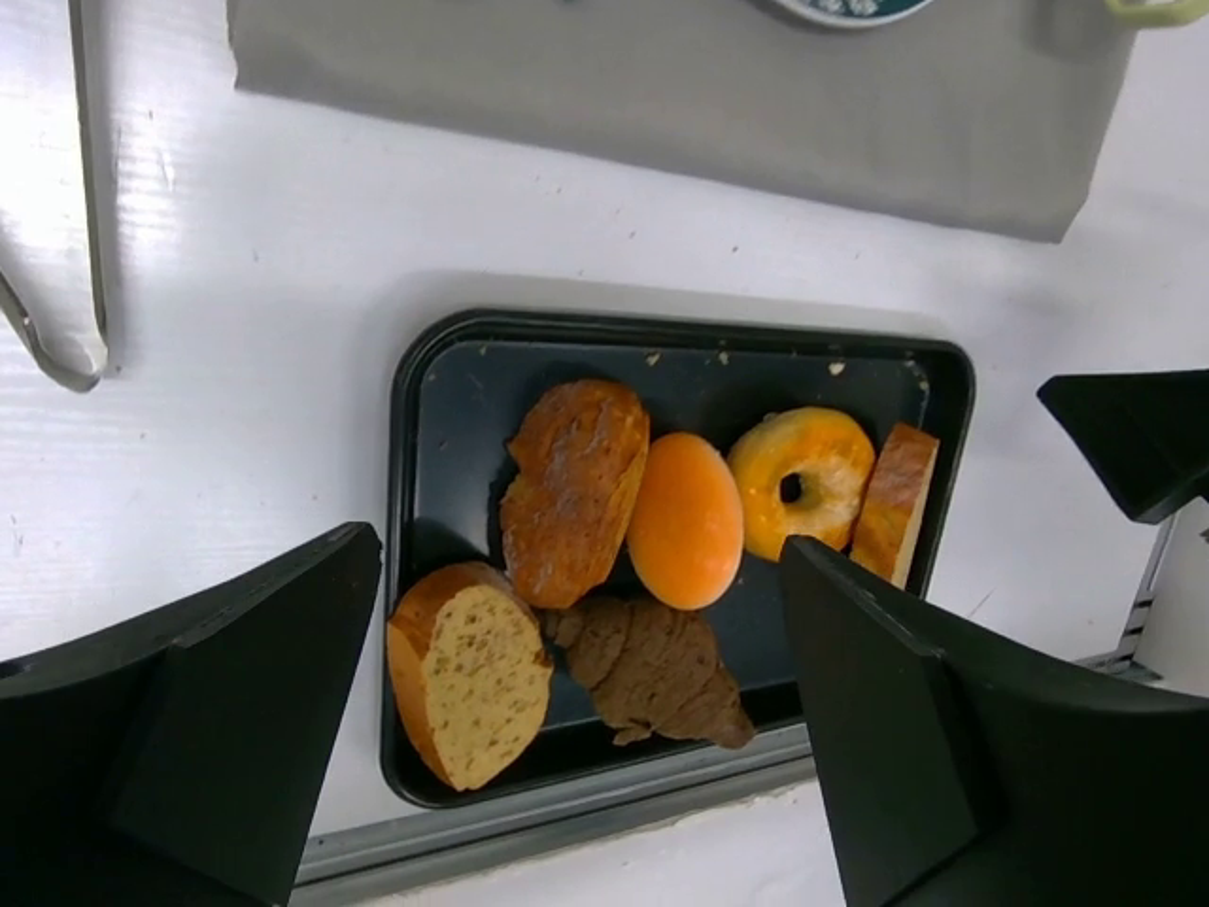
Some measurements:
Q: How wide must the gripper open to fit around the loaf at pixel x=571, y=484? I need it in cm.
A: The loaf at pixel x=571, y=484: about 5.7 cm.
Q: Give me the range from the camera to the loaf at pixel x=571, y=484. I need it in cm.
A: 31.9 cm.
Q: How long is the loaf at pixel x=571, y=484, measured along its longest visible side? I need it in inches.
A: 4.1 in or so.
